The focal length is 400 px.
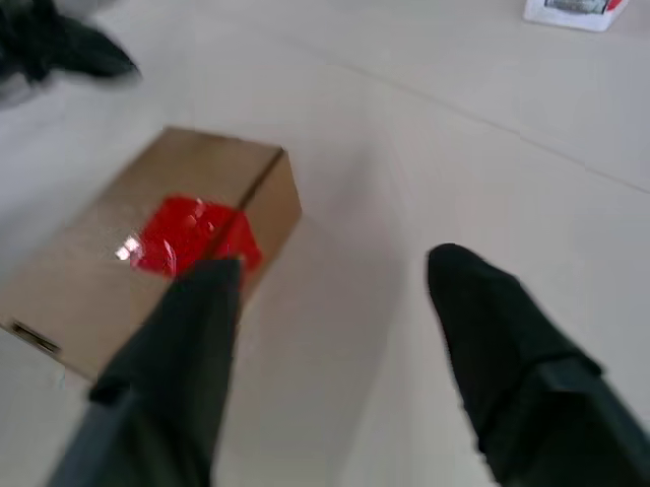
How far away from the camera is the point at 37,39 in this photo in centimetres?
21.4

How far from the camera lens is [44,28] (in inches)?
8.43

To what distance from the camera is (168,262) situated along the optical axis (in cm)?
19.2

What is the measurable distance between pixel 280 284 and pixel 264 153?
77 millimetres

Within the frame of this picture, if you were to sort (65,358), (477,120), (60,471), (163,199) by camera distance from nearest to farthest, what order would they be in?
(60,471) < (65,358) < (163,199) < (477,120)

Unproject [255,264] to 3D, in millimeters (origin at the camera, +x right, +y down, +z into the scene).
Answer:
(-34, 13, 228)

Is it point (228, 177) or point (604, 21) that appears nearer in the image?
point (228, 177)

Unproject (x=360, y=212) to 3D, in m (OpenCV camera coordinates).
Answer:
(0.029, -0.019, 0.259)

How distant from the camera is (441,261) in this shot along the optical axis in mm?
92

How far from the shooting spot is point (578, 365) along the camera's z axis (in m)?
0.062

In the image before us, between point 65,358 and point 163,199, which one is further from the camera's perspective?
point 163,199

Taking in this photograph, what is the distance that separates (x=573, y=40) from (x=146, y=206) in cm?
37.8

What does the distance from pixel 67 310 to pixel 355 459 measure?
0.479 feet

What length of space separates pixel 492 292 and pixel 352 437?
0.119 m

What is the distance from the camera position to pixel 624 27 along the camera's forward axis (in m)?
0.341

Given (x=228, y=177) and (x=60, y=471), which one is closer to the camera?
(x=60, y=471)

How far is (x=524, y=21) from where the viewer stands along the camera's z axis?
1.242ft

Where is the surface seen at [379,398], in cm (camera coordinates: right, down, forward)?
(2.8, 6.8, 17.2)

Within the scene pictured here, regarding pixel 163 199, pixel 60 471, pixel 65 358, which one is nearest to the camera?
pixel 60 471

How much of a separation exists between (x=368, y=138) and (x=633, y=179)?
0.565ft

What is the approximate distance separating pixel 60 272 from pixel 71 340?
4.4cm

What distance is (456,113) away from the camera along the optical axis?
12.05 inches

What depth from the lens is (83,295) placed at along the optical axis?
190 mm
